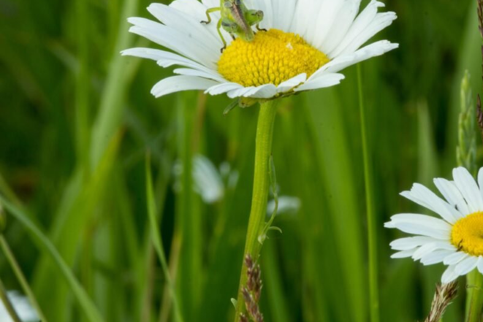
Give me the range from the camera to the white petal at pixel (165, 58). Tell me briefly. Answer: Somewhere near 197 mm.
Kindly provide the distance between the white daisy flower at pixel (273, 52) and the yellow disc floret at pixel (270, 59). Tell me briefly. Answer: 2 mm
Work out how far the green grasshopper is from the camera's viewpoint. Tell me briefly. Answer: About 212 mm from the camera.
what is distance between the white petal at pixel (165, 58) and the spot at (331, 24)
Tell me briefly. Answer: I'd say 33 mm.
What's the range from the camera to the yellow disc floret at pixel (270, 59)? Tell me briefly. Answer: 207 mm from the camera.
I need to know which of the spot at (277, 13) and the spot at (319, 102) is farther from the camera. Tell me briefly. Answer: That would be the spot at (319, 102).
Distance of the white daisy flower at pixel (273, 52) from the lens? Tell me briefly. Answer: It's 208 mm away.
How far are the green grasshopper at pixel (233, 11) and the spot at (319, 102) from each other? Tell me briefly. Answer: Approximately 83 mm.
